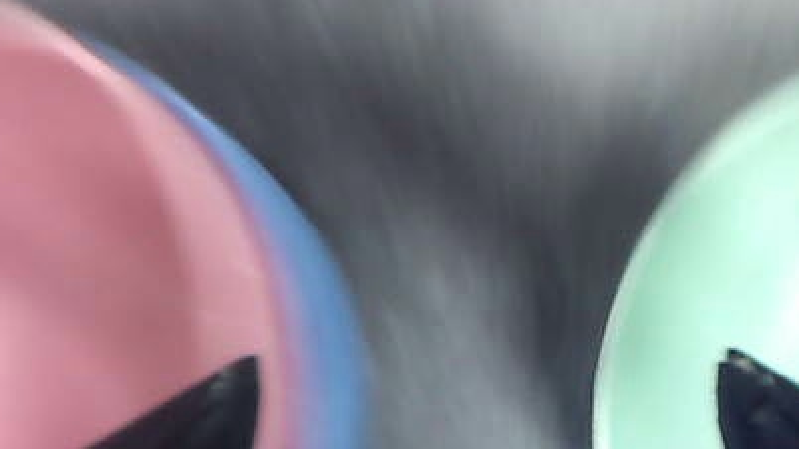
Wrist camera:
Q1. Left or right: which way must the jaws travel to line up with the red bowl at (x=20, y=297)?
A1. Pretty sure it's left.

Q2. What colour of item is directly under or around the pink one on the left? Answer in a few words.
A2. A blue one

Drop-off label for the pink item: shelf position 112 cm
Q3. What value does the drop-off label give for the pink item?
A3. The label gives a shelf position of 112 cm.

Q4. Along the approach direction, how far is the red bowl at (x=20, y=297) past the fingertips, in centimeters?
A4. About 9.7 centimetres along the axis.

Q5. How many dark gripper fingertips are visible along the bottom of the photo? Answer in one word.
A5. Two

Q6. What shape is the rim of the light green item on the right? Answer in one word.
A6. Round

